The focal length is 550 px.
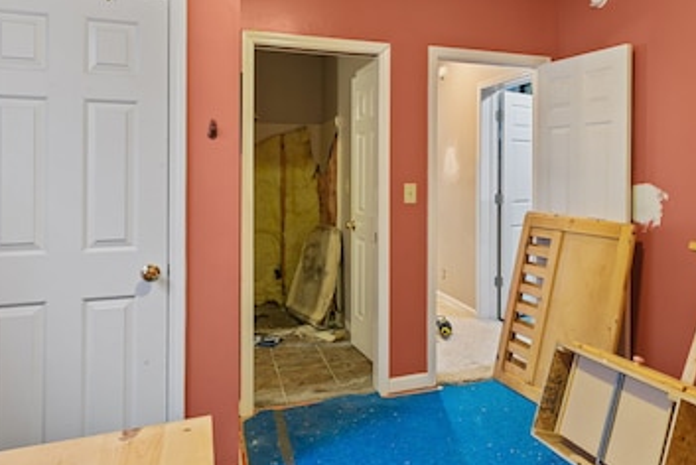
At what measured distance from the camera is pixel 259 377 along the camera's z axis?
3.82 meters

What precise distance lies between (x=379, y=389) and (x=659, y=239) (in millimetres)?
1857

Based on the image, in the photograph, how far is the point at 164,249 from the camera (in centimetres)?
238

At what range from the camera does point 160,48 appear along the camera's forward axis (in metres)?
2.27

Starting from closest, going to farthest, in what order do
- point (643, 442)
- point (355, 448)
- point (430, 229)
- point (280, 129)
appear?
1. point (643, 442)
2. point (355, 448)
3. point (430, 229)
4. point (280, 129)

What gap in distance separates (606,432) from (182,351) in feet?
5.89

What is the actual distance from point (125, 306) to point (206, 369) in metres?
0.43

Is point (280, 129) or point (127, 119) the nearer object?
point (127, 119)

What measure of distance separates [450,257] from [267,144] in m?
2.09

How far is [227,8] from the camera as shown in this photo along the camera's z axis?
2331 mm

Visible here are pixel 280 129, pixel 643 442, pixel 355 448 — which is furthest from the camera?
pixel 280 129

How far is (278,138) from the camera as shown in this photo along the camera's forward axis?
528 centimetres

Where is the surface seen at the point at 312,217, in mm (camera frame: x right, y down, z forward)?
(-305, -168, 5391)

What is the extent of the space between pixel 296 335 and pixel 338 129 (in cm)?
170

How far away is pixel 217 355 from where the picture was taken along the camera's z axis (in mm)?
2524

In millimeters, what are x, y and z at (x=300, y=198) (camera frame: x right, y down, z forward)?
(-419, -356, 5376)

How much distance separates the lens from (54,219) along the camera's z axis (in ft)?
7.48

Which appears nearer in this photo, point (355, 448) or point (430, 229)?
point (355, 448)

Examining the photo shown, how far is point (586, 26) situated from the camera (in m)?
3.17

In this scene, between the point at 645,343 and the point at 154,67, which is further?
the point at 645,343

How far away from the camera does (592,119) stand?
3.00 metres

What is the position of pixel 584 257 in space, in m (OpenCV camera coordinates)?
(1.39, 0.14, 3.07)

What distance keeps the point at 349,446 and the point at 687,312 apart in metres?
1.81
